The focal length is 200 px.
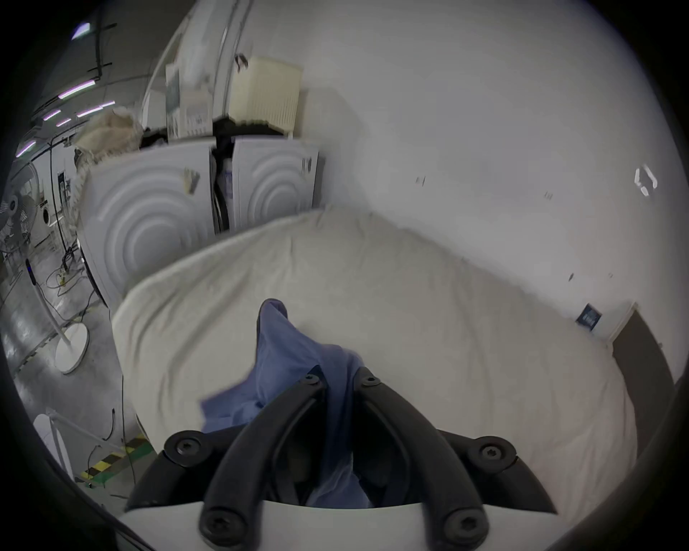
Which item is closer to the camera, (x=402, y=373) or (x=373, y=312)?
(x=402, y=373)

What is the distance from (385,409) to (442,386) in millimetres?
356

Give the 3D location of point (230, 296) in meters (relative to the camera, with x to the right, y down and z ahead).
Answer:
(-0.264, 0.046, 0.426)

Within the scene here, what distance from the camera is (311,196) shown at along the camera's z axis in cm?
120.0

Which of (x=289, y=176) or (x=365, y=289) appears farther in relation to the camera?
(x=289, y=176)

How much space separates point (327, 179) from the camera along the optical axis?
1251 millimetres

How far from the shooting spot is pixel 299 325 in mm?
404

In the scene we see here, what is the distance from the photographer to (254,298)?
439mm

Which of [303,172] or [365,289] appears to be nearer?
[365,289]

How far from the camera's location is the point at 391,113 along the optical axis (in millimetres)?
849

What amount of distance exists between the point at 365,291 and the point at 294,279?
7.32 inches

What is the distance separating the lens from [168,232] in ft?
1.841

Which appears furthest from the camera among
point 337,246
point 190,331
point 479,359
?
point 337,246

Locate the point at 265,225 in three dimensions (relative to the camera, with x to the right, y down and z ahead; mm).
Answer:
(-306, -200, 739)

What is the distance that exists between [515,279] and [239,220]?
1.406m

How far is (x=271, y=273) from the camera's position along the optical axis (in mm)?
518

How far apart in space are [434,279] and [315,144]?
3.154 ft

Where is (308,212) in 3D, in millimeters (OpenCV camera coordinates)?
(-172, -301, 916)

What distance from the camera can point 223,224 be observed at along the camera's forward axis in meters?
0.825

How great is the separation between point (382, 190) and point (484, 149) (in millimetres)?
605

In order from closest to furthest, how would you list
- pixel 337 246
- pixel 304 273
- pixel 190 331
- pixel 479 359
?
pixel 190 331, pixel 479 359, pixel 304 273, pixel 337 246

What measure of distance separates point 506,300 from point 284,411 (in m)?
0.869

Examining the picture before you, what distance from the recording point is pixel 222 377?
0.280 metres
